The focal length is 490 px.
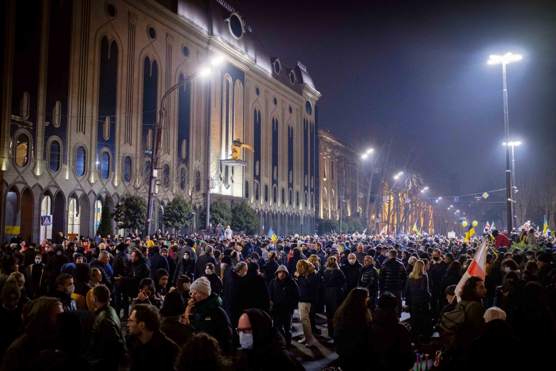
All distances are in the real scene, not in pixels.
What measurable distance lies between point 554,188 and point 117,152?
166 ft

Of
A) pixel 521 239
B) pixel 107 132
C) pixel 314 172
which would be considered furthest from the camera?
pixel 314 172

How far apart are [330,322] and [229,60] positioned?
4091 cm

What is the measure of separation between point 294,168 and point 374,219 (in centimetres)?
1593

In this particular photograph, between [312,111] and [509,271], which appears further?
[312,111]

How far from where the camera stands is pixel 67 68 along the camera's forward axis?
101 feet

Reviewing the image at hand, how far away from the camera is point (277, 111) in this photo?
2330 inches

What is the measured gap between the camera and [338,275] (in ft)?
34.9

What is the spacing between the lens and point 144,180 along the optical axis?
3509cm

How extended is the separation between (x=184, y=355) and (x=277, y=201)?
179 ft

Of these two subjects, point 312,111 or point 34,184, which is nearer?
point 34,184

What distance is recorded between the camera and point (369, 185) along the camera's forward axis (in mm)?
54875

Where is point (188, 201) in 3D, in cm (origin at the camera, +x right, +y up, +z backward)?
(-699, -125, -3834)

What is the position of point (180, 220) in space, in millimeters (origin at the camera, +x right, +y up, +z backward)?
(-7091, -2522, -35719)

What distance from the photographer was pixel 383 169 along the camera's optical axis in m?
54.6

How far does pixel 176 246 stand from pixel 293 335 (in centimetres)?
673

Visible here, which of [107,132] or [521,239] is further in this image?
[107,132]

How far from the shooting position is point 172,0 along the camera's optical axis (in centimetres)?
4169

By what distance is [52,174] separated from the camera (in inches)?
1160

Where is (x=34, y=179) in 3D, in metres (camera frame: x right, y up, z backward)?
(-14.19, 0.34, -28.50)

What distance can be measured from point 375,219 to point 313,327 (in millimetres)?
57578

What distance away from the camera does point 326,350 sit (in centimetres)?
973

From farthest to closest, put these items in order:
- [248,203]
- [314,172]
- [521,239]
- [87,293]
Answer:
1. [314,172]
2. [248,203]
3. [521,239]
4. [87,293]
